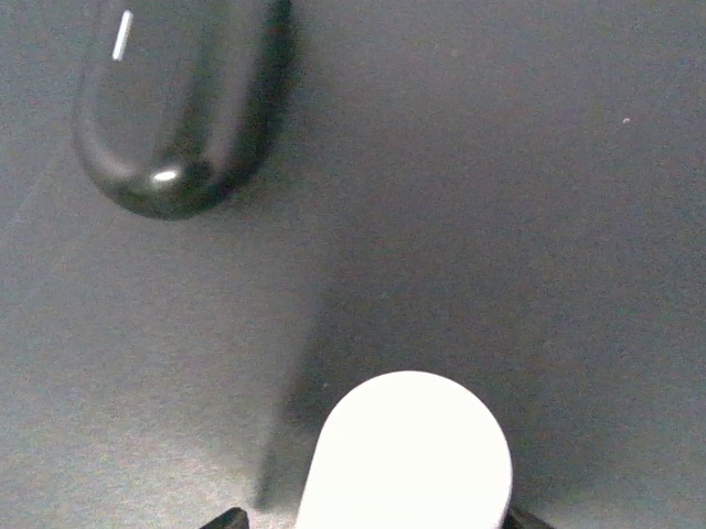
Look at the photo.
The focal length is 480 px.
Between the spot at x=42, y=312 and the spot at x=678, y=294, which is further from where the shot was taken?
=> Seen from the camera, of the spot at x=678, y=294 and the spot at x=42, y=312 the further one is the spot at x=42, y=312.
Depth of the spot at x=285, y=260 from the viewer, in m?
=> The spot at x=285, y=260 is at a depth of 0.116 metres.
Which is further into the scene, the spot at x=22, y=151 or the spot at x=95, y=39?
=> Of the spot at x=22, y=151 and the spot at x=95, y=39, the one sitting further away is the spot at x=22, y=151.
Compute the depth of the spot at x=278, y=65 in camera coordinates. Use m.
=> The spot at x=278, y=65 appears at a camera distance of 0.108 metres.
Need depth of the spot at x=505, y=207 from the camera. Use m.
=> Seen from the camera, the spot at x=505, y=207 lies at a depth of 0.109 metres.
